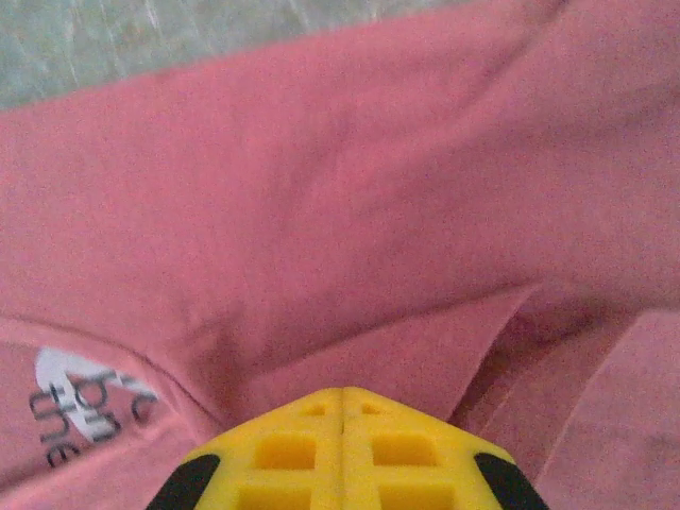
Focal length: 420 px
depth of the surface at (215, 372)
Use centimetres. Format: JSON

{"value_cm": 15.6}

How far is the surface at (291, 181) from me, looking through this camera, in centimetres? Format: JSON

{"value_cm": 14.5}

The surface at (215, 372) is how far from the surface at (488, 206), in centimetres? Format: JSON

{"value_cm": 11.6}

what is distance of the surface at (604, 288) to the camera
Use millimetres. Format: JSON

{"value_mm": 139}

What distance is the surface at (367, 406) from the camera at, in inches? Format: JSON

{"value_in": 3.2}

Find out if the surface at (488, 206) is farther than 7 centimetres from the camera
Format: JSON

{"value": true}

